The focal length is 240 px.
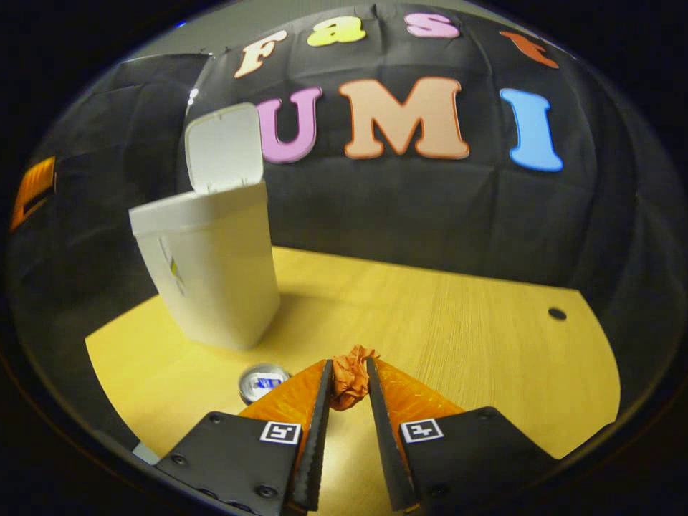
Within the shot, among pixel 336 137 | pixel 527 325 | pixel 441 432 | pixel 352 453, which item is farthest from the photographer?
pixel 336 137

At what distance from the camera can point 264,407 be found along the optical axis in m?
0.080

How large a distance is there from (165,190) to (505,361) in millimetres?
1436

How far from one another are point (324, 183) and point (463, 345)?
1.961ft

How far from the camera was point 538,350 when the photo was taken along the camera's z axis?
10.09 inches

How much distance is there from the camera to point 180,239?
235mm

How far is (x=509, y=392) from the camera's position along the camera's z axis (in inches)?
7.81

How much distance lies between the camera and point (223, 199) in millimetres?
254

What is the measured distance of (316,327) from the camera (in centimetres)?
37.3

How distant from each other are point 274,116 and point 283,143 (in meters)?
0.132

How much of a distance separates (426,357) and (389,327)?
0.091 m

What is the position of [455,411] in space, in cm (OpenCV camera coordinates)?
(4.8, 7.2, 7.1)

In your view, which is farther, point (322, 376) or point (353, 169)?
point (353, 169)

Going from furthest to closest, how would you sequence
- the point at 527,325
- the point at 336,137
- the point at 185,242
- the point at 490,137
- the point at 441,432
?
the point at 336,137
the point at 490,137
the point at 527,325
the point at 185,242
the point at 441,432

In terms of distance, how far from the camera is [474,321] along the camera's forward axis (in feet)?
1.165

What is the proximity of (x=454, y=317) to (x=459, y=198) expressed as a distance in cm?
35.0

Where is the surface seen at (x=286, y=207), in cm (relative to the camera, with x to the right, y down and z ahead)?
(-19.1, -19.6, 76.1)

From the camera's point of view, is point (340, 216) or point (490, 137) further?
point (340, 216)

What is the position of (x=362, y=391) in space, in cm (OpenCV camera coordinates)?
(1.1, 8.7, 11.6)

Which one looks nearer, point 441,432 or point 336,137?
point 441,432

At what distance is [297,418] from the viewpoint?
74 mm

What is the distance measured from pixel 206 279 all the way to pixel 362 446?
0.287 meters

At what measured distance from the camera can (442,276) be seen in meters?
0.525
